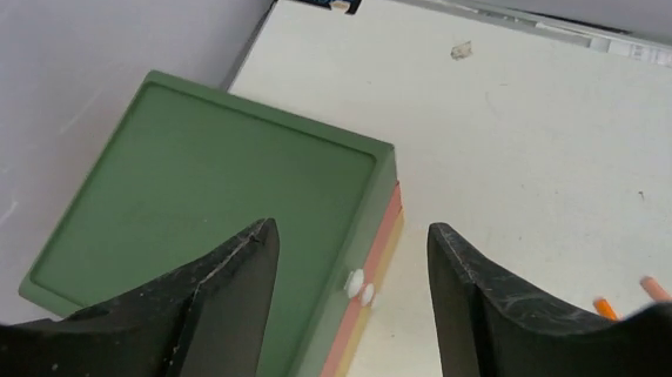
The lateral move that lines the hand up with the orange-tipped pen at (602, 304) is 24.0 centimetres right.
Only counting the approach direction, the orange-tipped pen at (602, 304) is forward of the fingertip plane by 11.4 centimetres.
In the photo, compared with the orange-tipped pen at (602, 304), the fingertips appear higher.
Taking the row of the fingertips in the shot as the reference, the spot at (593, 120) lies above it.
